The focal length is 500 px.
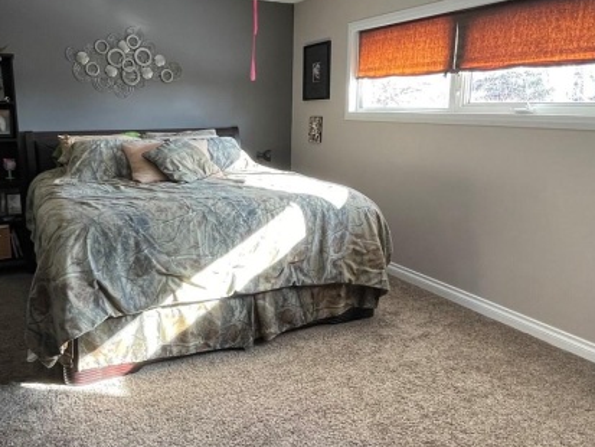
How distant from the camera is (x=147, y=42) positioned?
4046 mm

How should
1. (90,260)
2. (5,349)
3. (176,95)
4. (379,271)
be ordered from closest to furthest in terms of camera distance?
(90,260) < (5,349) < (379,271) < (176,95)

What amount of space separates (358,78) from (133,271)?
2681mm

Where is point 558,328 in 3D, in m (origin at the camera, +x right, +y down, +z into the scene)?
(1.39, 0.56, 2.92)

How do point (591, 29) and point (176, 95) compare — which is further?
point (176, 95)

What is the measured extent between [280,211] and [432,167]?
135 centimetres

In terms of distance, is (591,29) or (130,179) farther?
(130,179)

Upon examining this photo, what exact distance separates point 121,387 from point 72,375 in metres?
0.23

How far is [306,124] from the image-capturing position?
4.75m

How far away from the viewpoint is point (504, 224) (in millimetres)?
3100

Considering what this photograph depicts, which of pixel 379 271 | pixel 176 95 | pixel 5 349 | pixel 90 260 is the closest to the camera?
pixel 90 260

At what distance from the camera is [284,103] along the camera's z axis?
489 cm

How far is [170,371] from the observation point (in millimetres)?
2431

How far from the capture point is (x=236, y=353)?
2.64 m

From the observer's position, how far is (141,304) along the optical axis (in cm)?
227

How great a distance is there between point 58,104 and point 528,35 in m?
3.35

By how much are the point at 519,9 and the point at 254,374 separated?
8.14ft

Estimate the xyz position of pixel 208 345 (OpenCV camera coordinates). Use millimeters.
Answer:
(-478, 625, 2566)

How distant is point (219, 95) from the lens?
4504 millimetres

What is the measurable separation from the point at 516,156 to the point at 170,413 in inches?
91.2

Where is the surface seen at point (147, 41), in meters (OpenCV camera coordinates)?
(-1.30, -1.56, 4.05)

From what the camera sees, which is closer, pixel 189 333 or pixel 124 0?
pixel 189 333

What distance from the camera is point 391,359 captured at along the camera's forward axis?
266cm
